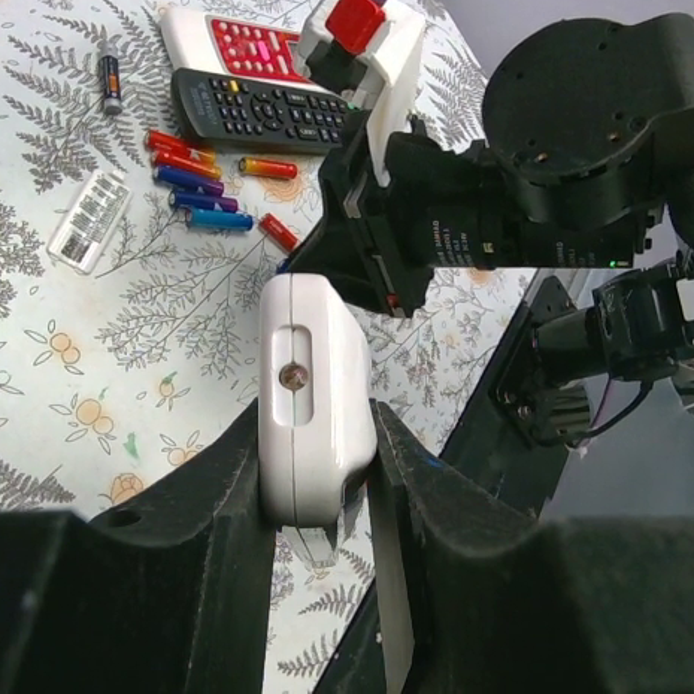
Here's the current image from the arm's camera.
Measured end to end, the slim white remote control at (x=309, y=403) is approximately 1.8 inches.
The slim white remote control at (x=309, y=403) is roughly 0.8 inches across.
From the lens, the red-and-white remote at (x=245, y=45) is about 15.6 inches away.
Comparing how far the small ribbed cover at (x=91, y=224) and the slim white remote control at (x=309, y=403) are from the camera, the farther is the small ribbed cover.
